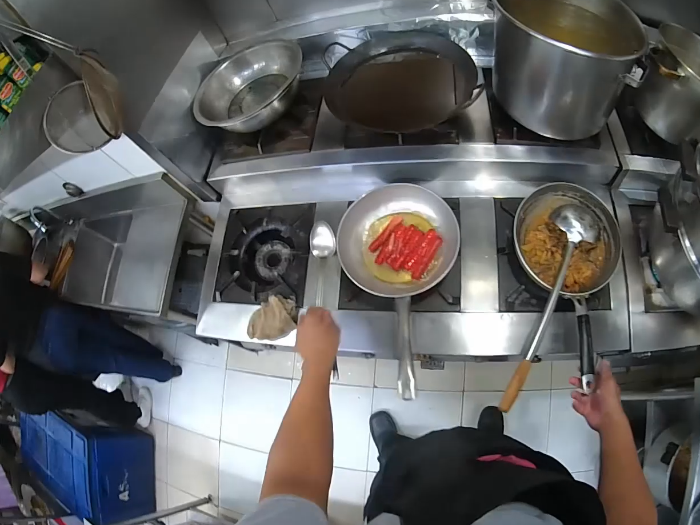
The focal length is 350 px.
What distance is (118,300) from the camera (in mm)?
986

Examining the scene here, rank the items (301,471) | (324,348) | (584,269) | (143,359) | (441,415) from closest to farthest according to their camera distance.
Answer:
(301,471)
(324,348)
(584,269)
(441,415)
(143,359)

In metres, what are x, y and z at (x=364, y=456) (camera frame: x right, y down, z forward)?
(0.050, 0.822, 1.326)

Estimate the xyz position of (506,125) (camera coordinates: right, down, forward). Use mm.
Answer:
(377, -335, 747)

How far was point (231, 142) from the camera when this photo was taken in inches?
39.17

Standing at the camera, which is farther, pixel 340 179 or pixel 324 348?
pixel 340 179

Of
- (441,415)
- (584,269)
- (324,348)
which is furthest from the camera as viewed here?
(441,415)

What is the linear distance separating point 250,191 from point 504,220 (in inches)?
28.97

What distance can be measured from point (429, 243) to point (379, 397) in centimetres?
85.7

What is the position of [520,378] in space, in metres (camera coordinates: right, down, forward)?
(0.324, 0.223, 0.592)

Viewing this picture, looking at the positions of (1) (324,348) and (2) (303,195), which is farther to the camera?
(2) (303,195)

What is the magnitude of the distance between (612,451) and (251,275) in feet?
3.30

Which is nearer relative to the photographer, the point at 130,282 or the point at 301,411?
the point at 301,411

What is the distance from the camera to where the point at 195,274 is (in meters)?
1.38

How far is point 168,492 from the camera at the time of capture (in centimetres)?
139.1

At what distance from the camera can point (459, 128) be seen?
2.669 feet

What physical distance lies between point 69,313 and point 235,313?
2.942 ft

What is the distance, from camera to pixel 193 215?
111.4 centimetres

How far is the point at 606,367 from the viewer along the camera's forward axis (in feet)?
1.69

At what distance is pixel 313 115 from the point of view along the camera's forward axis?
36.56 inches

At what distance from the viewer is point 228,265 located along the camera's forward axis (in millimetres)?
981

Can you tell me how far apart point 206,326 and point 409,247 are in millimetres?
611

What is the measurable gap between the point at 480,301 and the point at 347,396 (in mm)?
890
